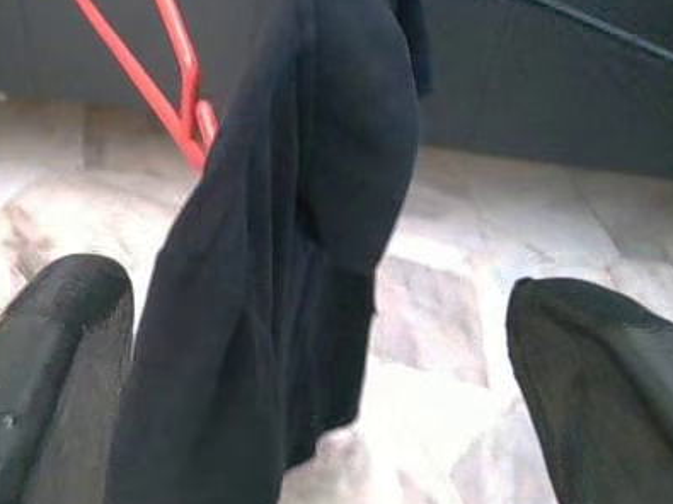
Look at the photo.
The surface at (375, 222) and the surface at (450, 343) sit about 84.0 centimeters from each other.
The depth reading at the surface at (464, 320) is 121.2 centimeters.
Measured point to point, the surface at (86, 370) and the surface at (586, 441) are 5.7 centimeters apart.
